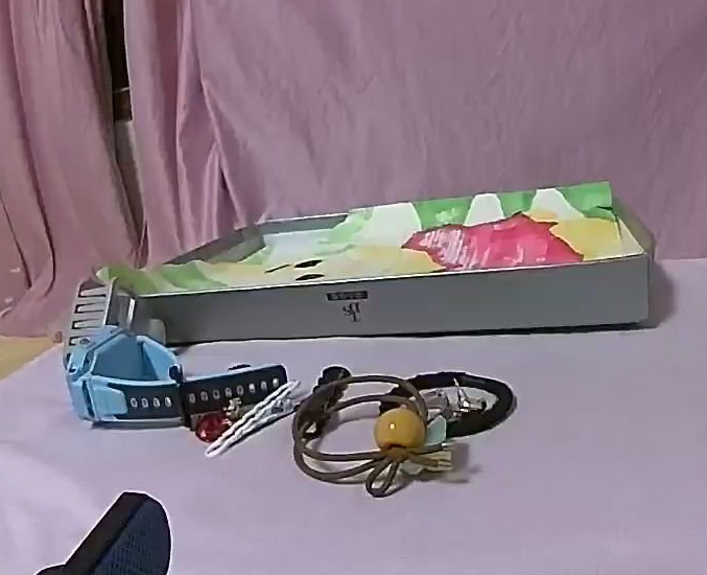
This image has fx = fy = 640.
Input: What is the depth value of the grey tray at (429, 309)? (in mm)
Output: 343mm.
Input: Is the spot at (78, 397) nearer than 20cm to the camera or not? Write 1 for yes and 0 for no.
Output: 0
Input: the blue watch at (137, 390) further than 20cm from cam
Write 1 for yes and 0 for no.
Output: 1
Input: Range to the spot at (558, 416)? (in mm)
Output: Somewhere near 248mm.
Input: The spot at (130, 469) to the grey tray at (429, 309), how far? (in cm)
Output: I'd say 17.5cm.
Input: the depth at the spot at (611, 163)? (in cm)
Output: The depth is 108.2cm.
